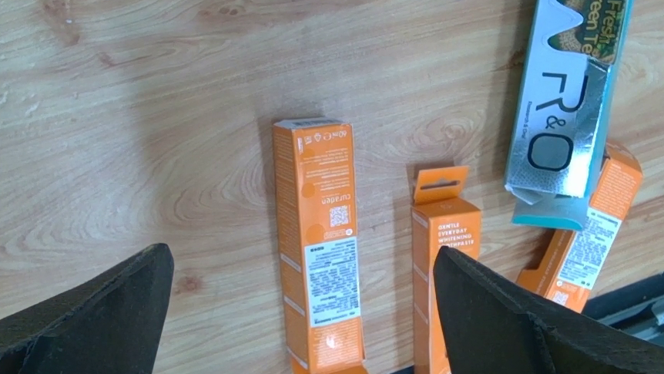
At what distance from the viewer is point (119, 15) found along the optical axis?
267 millimetres

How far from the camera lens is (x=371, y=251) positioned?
13.55 inches

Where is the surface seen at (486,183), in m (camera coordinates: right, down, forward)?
(0.109, -0.002, 0.361)

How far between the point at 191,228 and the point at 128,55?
10.6 centimetres

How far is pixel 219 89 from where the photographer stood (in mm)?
291

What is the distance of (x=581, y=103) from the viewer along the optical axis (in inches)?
12.30

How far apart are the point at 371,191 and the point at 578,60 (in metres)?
0.148

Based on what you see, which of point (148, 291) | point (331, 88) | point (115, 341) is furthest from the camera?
point (331, 88)

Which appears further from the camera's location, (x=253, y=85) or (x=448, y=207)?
(x=448, y=207)

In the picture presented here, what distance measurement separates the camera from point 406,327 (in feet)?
1.201

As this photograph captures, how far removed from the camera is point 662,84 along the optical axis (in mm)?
389

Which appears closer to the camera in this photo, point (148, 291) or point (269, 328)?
point (148, 291)

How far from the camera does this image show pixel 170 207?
297 mm

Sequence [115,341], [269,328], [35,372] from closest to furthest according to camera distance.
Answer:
[35,372] → [115,341] → [269,328]

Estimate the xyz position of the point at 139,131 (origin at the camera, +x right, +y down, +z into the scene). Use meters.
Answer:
(-0.111, -0.032, 0.282)

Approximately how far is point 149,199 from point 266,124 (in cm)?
8.3

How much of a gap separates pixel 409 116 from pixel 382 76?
32 mm

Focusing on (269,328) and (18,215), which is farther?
(269,328)

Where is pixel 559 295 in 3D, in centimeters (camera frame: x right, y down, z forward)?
(16.0, 7.7, 35.9)

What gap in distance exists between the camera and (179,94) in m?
0.285

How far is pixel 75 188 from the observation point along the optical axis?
27.8cm

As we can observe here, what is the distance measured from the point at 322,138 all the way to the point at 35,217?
6.66 inches
